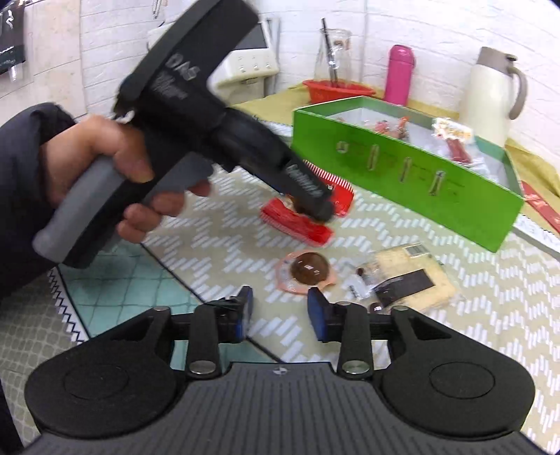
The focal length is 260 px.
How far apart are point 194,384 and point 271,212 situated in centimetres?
18.3

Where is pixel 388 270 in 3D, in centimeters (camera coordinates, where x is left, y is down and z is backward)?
(-7.6, 3.0, -17.3)

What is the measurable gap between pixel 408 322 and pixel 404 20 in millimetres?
726

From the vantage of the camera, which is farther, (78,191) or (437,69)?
(437,69)

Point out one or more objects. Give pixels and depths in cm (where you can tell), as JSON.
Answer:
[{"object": "pink wrapper", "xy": [309, 269], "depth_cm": 18.4}, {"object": "black label", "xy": [409, 276], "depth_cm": 16.7}, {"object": "green box", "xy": [402, 175], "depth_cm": 24.1}, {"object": "red packet", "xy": [304, 224]}]

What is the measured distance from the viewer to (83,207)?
110 millimetres

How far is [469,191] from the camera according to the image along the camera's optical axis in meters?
0.198

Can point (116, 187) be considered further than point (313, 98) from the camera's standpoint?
No

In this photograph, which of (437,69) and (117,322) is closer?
(117,322)

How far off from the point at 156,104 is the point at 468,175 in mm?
247

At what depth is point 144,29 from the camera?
27.95 inches

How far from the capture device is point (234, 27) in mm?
97

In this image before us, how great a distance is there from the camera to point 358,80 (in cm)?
62.9

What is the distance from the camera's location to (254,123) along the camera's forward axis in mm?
114

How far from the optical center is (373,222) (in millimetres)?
237

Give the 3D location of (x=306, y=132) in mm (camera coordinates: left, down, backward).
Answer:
(-30, -112, -296)

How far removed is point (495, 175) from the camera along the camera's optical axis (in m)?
0.313

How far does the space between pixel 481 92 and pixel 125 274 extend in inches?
25.80
